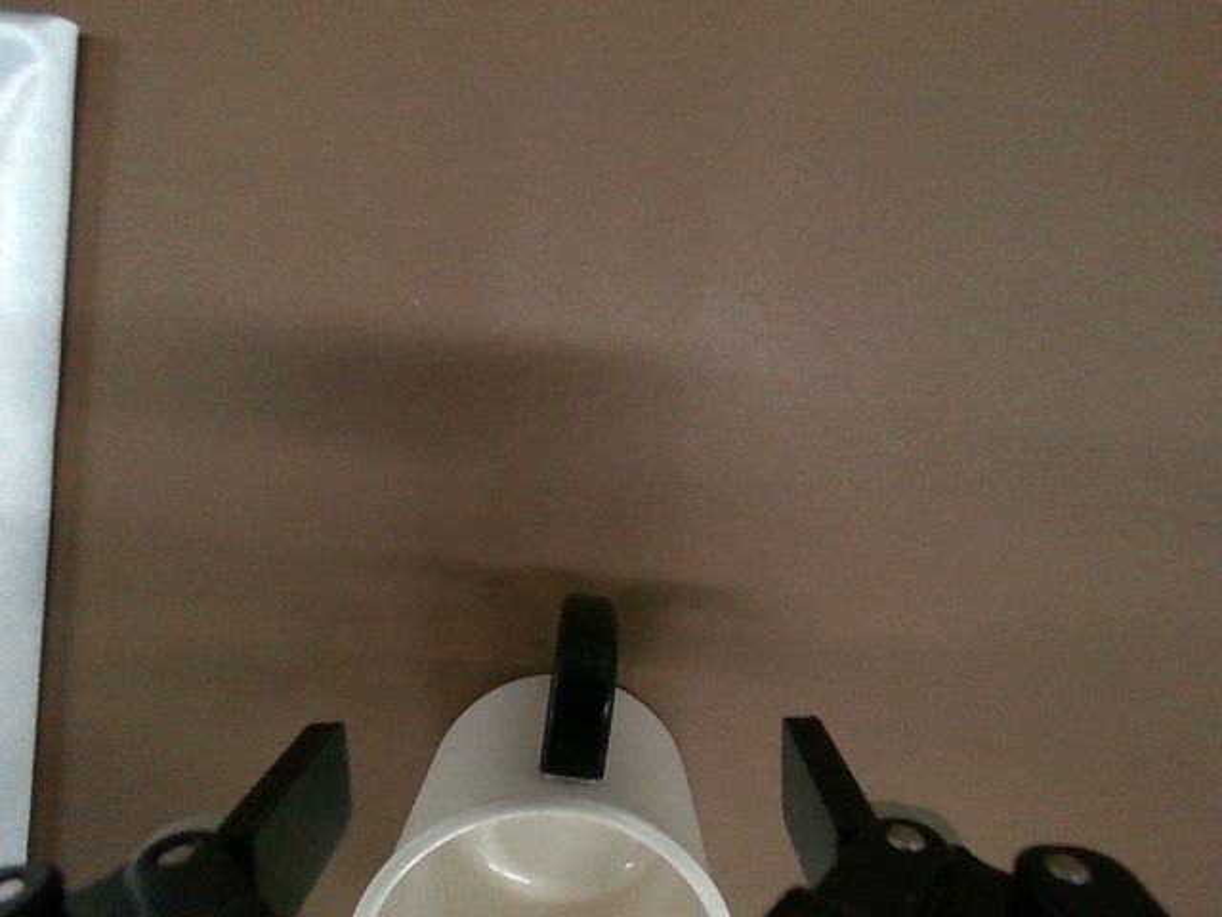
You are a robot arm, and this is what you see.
Measured across, the black loop handle near (587, 640) comes to 1.5cm.
Going straight from the cup near (516, 801) to the black loop handle near (587, 640) covers 4.2cm.
The camera sees the cup at a depth of 17.8cm.
A ruler laid along the black loop handle near (587, 640) would read about 4.6cm.
